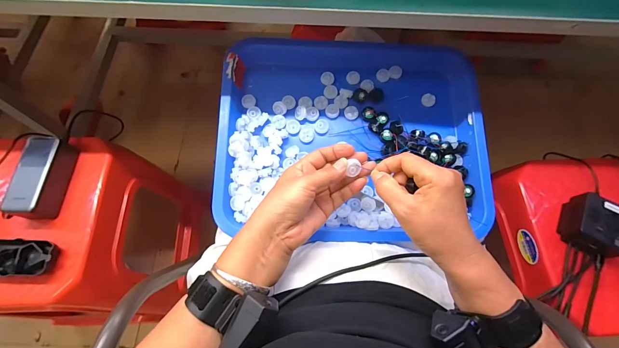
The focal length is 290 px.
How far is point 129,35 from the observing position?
119.2 centimetres

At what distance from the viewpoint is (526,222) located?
1.688 feet

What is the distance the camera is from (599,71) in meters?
1.110

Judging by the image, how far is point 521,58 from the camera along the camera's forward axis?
120.6 cm

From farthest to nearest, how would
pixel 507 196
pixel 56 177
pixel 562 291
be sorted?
1. pixel 507 196
2. pixel 56 177
3. pixel 562 291

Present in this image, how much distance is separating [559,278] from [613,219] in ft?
0.406

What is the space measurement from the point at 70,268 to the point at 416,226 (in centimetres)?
53.0

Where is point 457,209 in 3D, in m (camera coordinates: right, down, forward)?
(0.136, 0.033, 0.269)

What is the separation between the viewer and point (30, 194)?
0.459 m

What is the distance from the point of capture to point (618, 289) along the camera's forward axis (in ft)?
1.529

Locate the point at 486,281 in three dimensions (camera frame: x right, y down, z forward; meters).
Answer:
(0.160, 0.098, 0.264)

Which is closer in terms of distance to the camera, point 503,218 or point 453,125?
point 453,125

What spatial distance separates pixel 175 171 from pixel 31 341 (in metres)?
0.658

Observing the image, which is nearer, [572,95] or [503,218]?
[503,218]

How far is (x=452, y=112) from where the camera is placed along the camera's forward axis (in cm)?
46.8

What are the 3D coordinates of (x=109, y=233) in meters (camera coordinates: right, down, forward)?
(-0.363, 0.107, 0.530)

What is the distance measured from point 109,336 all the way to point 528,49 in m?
1.555

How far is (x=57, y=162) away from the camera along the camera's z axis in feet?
1.631

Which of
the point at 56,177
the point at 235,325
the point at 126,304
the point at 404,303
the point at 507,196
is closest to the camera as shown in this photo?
the point at 235,325

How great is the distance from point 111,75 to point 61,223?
0.917m

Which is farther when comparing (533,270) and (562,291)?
(533,270)

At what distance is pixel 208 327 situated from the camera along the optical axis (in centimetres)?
26.8

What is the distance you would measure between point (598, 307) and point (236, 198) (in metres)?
0.609
